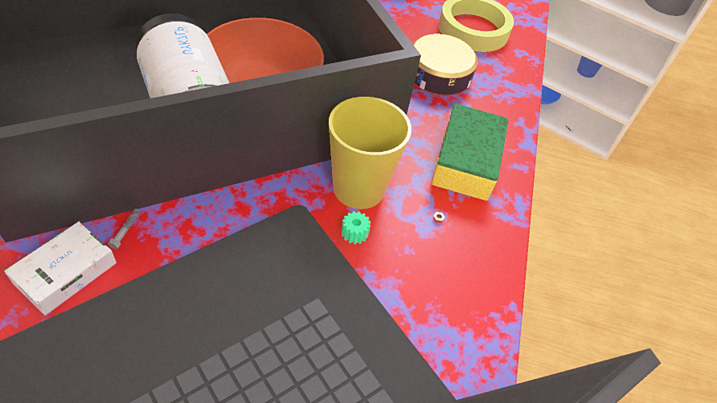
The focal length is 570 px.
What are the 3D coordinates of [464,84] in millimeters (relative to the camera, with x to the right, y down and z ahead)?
(129, -143, 696)

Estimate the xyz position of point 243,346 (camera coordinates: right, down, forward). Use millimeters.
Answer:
(-93, 117, 460)

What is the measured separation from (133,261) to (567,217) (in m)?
1.276

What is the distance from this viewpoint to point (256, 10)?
76.6 cm

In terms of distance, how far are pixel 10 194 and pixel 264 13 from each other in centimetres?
41.6

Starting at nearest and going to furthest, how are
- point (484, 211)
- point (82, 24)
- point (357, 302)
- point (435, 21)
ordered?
point (357, 302) → point (484, 211) → point (82, 24) → point (435, 21)

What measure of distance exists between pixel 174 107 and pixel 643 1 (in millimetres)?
1396

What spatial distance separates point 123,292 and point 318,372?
0.580 feet

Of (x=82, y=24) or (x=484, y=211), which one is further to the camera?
(x=82, y=24)

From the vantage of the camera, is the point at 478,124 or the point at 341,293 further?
the point at 478,124

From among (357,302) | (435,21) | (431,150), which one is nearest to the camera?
(357,302)

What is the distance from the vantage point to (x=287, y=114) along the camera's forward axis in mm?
536

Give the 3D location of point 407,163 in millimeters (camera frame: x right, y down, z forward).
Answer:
(54, -42, 625)

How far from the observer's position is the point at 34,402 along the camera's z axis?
416mm

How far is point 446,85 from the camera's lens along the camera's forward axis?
2.254 ft

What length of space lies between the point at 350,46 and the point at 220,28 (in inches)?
6.02

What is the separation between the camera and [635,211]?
5.163ft

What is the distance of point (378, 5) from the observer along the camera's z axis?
59.6 centimetres

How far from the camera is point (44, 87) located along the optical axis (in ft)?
2.068

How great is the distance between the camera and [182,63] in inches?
20.56

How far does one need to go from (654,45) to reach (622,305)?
74.2cm

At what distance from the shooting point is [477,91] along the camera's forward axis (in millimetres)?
717

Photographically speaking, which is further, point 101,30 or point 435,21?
point 435,21
